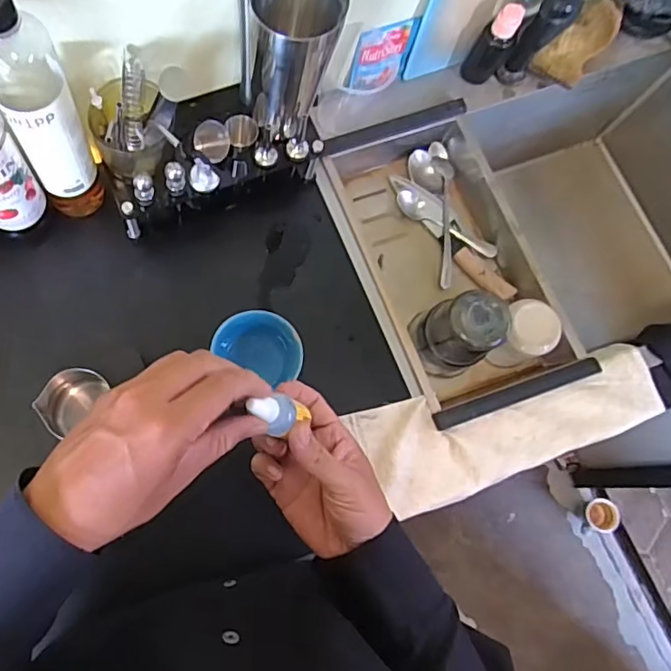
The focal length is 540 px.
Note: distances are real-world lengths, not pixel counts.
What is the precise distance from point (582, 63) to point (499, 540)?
1.220m

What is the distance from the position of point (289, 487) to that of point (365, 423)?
21.0 centimetres

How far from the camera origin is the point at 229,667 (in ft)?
1.032

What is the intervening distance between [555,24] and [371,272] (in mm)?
347

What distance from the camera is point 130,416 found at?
0.276 meters

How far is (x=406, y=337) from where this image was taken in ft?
2.192

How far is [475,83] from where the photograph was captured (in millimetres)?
772

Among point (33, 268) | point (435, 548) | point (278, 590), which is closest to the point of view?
point (278, 590)

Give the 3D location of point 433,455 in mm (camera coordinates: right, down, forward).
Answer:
(99, 136, 628)

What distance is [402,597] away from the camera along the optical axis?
403 mm

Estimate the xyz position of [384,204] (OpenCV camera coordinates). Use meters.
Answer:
(0.054, -0.173, 0.757)

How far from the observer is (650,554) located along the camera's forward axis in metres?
1.836

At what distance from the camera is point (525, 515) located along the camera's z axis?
1673 mm

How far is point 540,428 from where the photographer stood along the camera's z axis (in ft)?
2.154

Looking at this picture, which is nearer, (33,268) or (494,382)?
(33,268)

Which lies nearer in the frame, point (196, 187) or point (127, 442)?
point (127, 442)

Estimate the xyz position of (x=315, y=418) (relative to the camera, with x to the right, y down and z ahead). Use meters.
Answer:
(-0.021, 0.067, 0.427)

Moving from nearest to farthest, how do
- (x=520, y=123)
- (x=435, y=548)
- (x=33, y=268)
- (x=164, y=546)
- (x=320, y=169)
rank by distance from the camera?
(x=164, y=546) → (x=33, y=268) → (x=320, y=169) → (x=520, y=123) → (x=435, y=548)

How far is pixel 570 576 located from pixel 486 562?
280 mm

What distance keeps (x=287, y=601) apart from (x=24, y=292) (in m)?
0.459

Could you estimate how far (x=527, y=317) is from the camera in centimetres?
66.6

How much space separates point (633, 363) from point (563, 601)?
1.248 meters

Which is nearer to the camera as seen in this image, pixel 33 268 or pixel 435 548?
pixel 33 268
